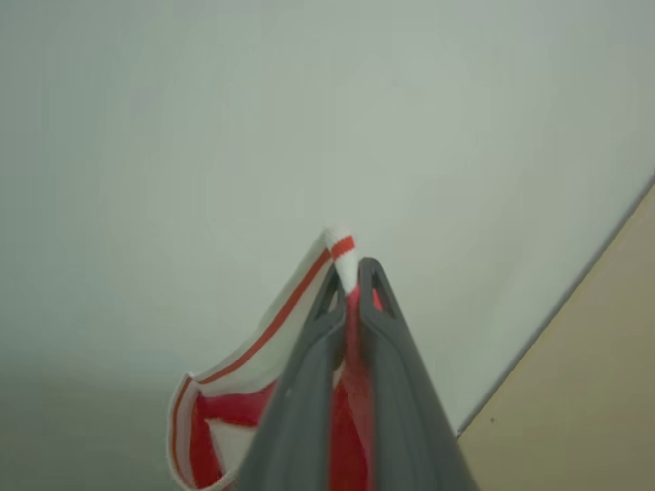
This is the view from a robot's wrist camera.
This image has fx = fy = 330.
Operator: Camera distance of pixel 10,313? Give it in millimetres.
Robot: 406 millimetres
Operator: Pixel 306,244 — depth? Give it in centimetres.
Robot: 55.0 centimetres
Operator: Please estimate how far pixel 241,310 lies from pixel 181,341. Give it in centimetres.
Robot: 10.2 centimetres
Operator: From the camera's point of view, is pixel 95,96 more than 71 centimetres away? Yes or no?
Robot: no
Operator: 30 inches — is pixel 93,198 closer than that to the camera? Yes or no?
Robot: yes
